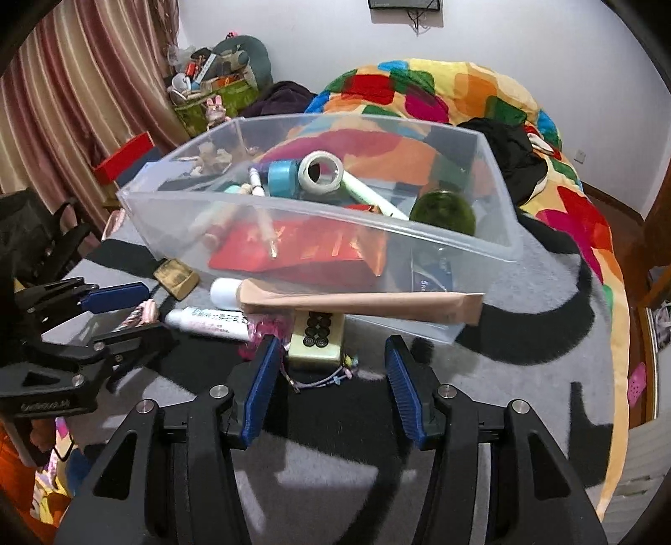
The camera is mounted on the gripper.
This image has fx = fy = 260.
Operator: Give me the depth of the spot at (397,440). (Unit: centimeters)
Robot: 9.9 cm
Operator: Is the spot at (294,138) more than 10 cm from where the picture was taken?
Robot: Yes
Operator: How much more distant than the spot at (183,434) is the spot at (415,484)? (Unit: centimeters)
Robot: 2.3 cm
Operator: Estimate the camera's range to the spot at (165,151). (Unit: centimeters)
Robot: 143.2 cm
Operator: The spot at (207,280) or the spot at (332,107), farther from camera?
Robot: The spot at (332,107)
